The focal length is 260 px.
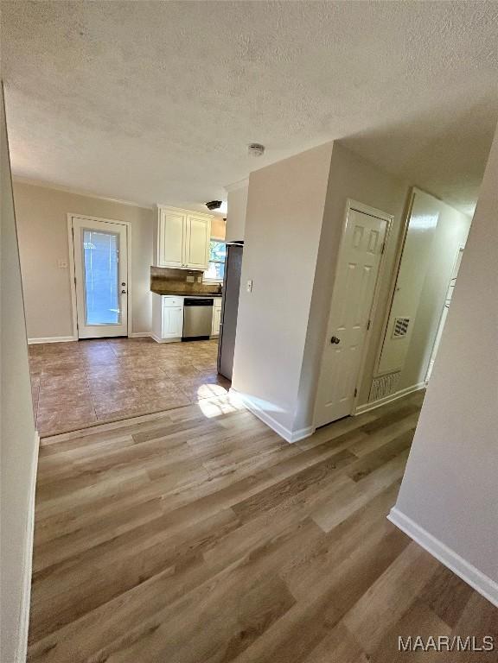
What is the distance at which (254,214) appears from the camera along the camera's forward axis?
259 centimetres

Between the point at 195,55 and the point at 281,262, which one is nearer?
the point at 195,55

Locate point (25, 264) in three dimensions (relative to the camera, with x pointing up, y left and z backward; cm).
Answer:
(102, 339, -398)

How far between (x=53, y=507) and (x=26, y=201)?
4.26m

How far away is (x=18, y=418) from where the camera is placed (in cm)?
130

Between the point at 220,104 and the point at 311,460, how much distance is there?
2590mm

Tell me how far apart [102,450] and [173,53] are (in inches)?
98.9

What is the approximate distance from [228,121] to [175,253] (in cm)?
330

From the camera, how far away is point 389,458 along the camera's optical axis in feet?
7.39

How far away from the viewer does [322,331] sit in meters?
2.27

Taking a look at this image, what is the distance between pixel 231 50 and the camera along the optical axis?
3.89 ft

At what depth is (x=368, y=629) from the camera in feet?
3.77

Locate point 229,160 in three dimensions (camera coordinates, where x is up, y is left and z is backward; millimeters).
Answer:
(1541, 175, -2357)

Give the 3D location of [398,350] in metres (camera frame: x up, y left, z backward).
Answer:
(-0.22, -1.73, -3.05)

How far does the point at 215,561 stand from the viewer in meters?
1.37

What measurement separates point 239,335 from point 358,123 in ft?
6.72

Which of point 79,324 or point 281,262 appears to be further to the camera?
point 79,324

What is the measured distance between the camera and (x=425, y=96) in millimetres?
1344

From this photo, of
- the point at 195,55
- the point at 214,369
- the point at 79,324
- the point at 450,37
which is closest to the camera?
the point at 450,37

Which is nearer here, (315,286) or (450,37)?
(450,37)

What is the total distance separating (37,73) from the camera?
1.46m

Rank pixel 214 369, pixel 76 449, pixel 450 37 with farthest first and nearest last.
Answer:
1. pixel 214 369
2. pixel 76 449
3. pixel 450 37

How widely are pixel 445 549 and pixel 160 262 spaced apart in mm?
4880
